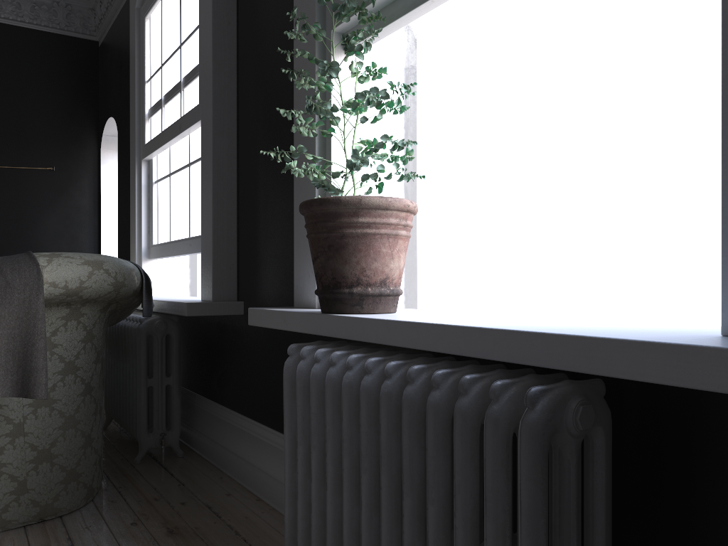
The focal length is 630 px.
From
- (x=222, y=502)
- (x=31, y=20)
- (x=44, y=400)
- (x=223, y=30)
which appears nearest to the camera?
(x=44, y=400)

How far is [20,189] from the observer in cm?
618

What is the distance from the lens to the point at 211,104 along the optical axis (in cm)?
321

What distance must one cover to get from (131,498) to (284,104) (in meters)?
1.95

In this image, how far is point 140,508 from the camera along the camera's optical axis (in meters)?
2.81

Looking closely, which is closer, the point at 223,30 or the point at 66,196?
the point at 223,30

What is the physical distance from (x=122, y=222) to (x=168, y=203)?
5.20 feet

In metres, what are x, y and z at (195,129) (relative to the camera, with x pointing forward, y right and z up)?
(3.65, -0.98, 0.91)

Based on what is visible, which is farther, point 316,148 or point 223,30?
point 223,30

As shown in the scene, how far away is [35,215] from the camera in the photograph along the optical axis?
624cm

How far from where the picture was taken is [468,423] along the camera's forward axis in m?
1.25

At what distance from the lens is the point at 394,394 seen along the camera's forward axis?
1470 millimetres

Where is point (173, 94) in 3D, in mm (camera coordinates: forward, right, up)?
(3985, -1207, 1210)

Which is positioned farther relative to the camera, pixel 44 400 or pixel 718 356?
pixel 44 400

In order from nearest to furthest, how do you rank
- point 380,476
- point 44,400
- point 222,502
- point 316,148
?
point 380,476, point 316,148, point 44,400, point 222,502

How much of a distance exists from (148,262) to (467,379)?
3.80 meters

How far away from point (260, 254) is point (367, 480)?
1701 millimetres

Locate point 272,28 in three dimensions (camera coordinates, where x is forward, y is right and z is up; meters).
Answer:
(2.92, -0.42, 1.19)

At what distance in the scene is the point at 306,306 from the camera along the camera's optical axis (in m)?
2.34

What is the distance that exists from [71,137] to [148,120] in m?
2.41

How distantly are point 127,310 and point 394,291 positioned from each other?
1.88m

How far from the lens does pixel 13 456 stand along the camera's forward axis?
8.40 ft

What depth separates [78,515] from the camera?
107 inches
